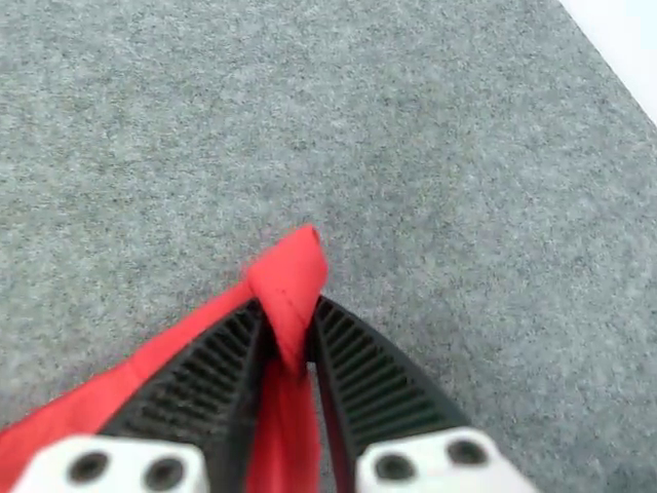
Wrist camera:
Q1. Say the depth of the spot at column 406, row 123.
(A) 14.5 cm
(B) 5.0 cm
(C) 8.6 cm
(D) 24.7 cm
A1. D

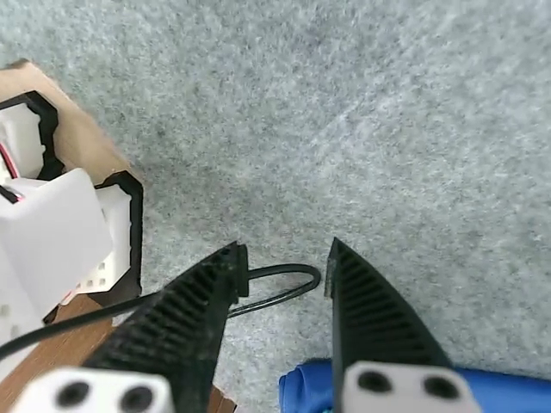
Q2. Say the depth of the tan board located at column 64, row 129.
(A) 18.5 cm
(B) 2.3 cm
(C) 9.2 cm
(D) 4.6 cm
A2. A

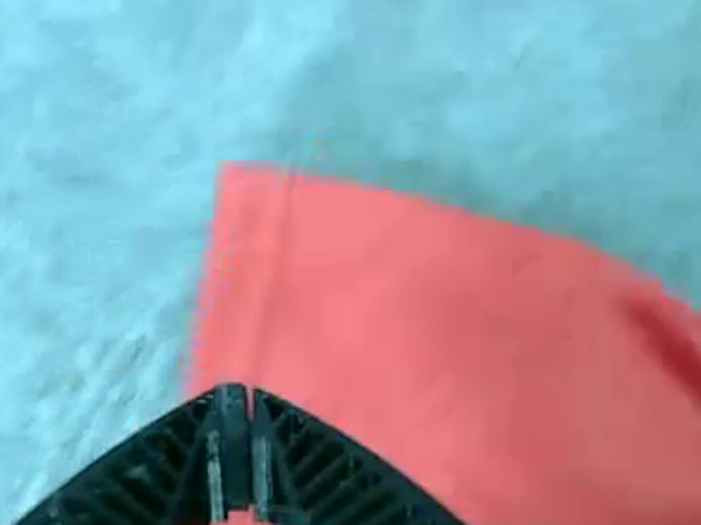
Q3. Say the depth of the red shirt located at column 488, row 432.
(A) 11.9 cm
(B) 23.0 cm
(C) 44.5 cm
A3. B

